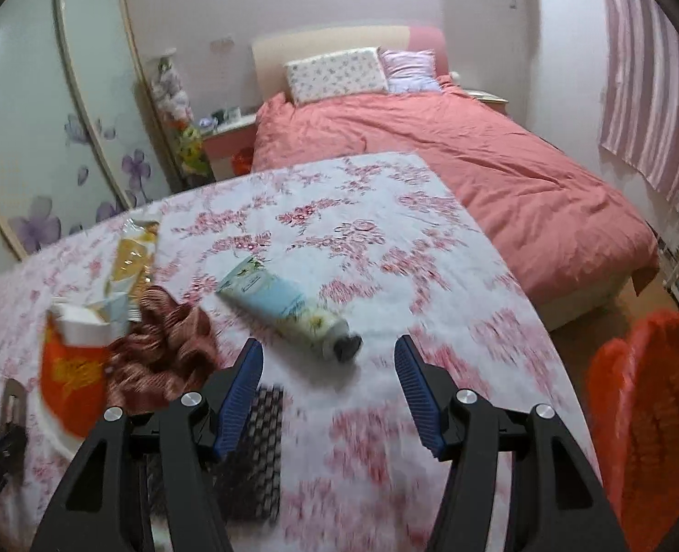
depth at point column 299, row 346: 15.3 centimeters
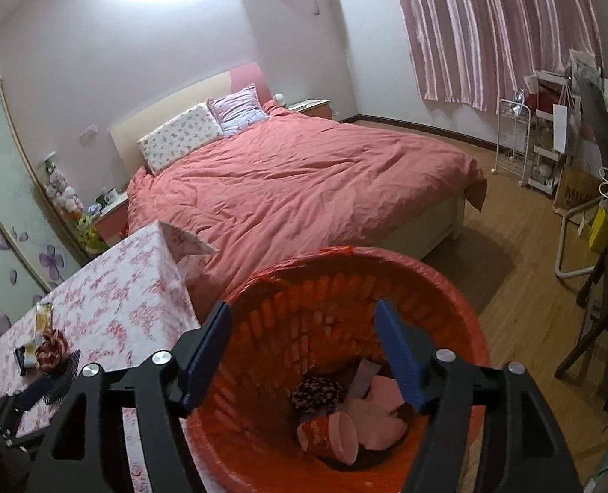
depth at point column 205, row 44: 166.8 centimeters
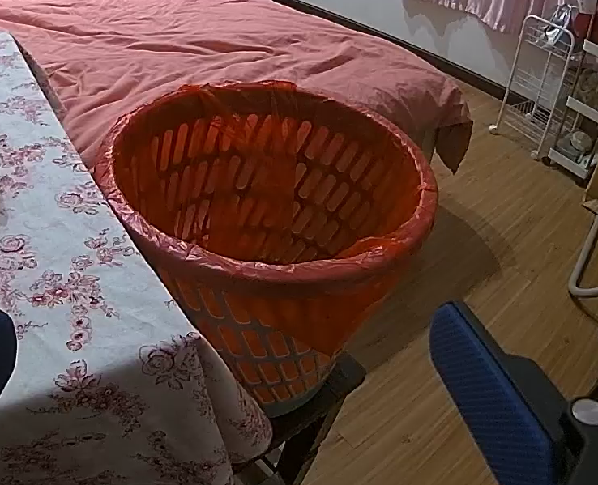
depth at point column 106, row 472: 24.5 centimeters
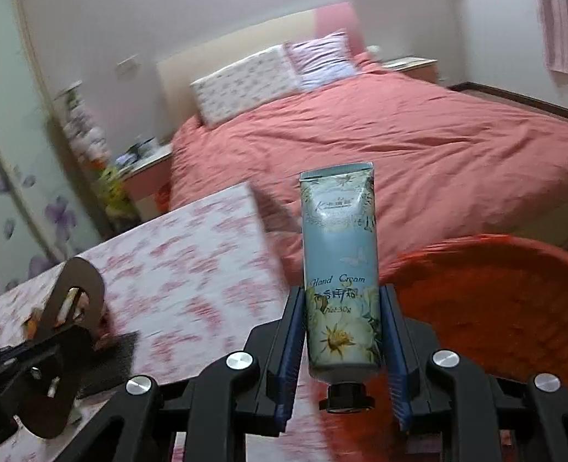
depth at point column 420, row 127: 111.8 centimeters
